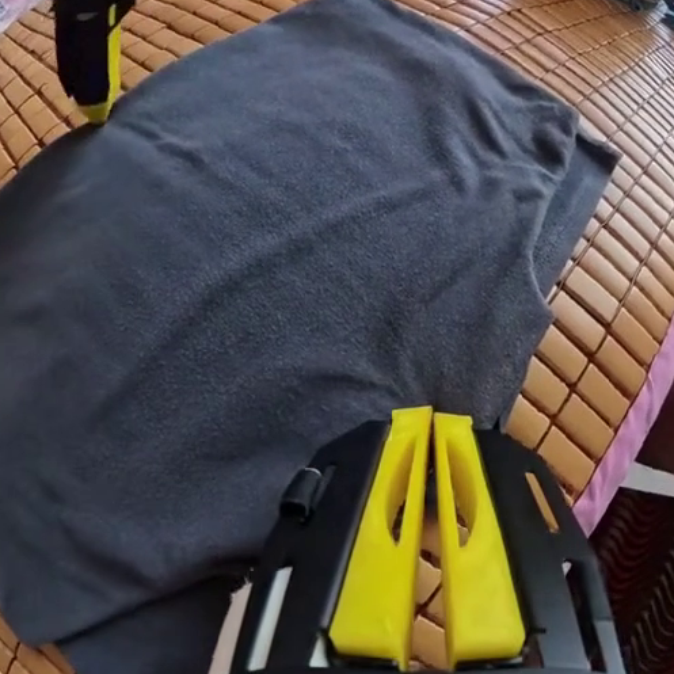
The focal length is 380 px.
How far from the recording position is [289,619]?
0.194ft

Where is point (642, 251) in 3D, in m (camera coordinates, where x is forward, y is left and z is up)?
(0.262, -0.257, 0.089)

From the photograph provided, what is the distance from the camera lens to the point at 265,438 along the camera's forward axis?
0.21 meters

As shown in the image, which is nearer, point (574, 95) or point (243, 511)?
point (243, 511)

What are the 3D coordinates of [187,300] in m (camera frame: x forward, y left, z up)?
(0.231, 0.091, 0.024)

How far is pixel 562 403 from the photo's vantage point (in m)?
0.22

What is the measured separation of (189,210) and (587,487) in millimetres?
330

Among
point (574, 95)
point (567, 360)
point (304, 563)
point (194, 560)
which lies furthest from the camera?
point (574, 95)

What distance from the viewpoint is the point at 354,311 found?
233 millimetres

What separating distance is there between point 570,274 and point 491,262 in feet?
0.23

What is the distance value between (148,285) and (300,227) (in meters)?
0.10

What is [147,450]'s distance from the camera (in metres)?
0.20

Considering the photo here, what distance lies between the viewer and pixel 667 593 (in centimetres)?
24.4

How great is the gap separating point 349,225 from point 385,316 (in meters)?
0.07

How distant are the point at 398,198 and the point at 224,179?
120 millimetres

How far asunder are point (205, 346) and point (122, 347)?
2.14 inches

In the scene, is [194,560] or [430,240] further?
[430,240]

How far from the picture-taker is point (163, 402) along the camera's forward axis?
0.702 feet

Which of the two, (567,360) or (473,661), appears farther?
(567,360)

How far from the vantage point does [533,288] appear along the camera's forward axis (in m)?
0.23

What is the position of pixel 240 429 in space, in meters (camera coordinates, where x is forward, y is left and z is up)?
(0.211, 0.055, -0.049)

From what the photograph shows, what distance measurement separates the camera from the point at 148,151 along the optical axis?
0.27m

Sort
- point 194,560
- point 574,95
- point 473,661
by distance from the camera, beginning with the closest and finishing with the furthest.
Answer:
point 473,661, point 194,560, point 574,95
